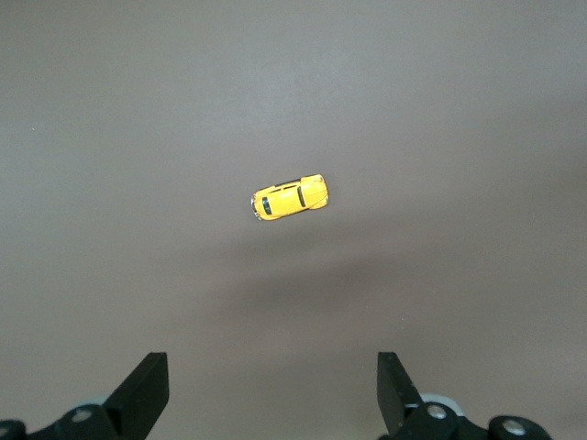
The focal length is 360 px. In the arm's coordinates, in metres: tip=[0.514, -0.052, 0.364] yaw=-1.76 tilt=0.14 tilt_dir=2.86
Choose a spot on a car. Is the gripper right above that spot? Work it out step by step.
Car: pixel (291, 196)
Going straight down, the gripper lands at: (292, 212)
Gap right in the image ≈ -0.001 m
Gap up in the image ≈ 0.023 m
Image right, in the arm's axes = (cos(yaw), sin(yaw)) = (cos(-1.76), sin(-1.76)) = (-0.188, -0.982)
Image up, in the arm's axes = (-sin(yaw), cos(yaw)) = (0.982, -0.188)
Move = gap right × image right + gap up × image up = -0.001 × (-0.188, -0.982) + 0.023 × (0.982, -0.188) = (0.023, -0.003) m
New position = tip + move = (0.514, -0.052) + (0.023, -0.003) = (0.537, -0.055) m
Distance to move = √(0.023² + (-0.003)²) = 0.023 m
Lined up (within 0.02 m)? 0.023 ≥ 0.02, so no
